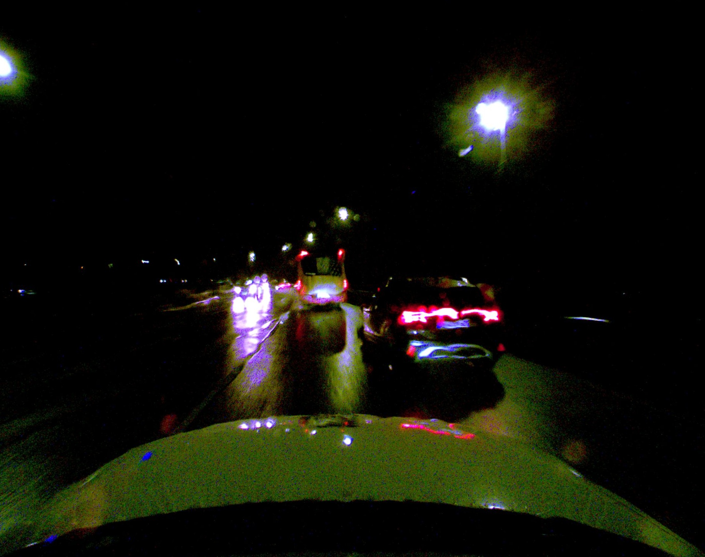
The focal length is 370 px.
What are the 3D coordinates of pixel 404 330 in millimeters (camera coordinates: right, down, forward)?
(703, 715, 5183)

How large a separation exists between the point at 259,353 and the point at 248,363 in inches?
36.6

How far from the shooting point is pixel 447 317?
537 centimetres

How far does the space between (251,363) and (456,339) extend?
3.74 m

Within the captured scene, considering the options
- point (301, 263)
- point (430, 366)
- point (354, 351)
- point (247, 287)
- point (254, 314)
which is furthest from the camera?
point (247, 287)

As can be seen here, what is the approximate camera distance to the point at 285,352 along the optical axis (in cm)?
799

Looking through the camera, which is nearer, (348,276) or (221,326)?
(221,326)

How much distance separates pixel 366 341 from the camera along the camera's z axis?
321 inches

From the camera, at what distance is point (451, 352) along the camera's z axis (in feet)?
17.0

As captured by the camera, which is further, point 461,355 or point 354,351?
point 354,351

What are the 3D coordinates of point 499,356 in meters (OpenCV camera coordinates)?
(2.07, 1.09, 5.43)

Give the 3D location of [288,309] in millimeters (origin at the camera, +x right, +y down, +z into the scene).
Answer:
(-3344, 1600, 18874)

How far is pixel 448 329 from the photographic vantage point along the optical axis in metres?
5.32

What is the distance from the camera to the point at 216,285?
43.9 meters

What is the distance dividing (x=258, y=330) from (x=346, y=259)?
8.13m

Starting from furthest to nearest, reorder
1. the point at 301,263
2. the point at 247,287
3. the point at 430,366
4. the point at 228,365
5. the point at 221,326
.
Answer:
the point at 247,287, the point at 301,263, the point at 221,326, the point at 228,365, the point at 430,366

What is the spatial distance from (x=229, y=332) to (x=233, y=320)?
11.4ft

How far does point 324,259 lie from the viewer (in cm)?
1859

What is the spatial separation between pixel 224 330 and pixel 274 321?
8.47 ft

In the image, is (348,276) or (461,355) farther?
(348,276)

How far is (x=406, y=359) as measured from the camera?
5249 mm

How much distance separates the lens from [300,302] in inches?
727

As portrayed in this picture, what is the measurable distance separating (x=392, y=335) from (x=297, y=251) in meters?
13.1
